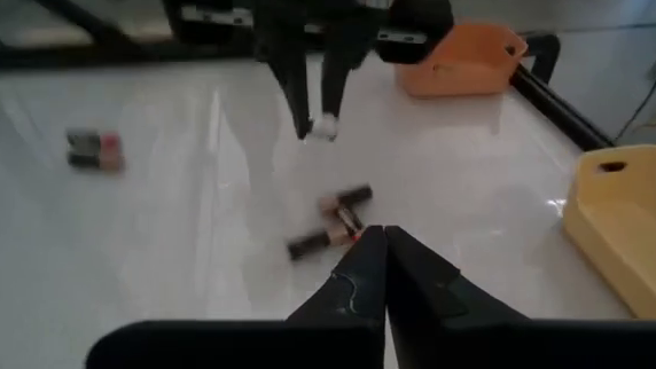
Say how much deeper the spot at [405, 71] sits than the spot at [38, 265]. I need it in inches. Approx. 6.1 inches.
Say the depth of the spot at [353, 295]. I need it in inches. Approx. 2.6 inches.
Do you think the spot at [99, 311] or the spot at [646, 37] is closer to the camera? The spot at [99, 311].
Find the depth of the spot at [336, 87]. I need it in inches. Approx. 9.6 inches.
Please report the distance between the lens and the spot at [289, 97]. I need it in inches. Approx. 9.7 inches.
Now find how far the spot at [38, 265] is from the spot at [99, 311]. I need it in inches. Approx. 2.9 inches.
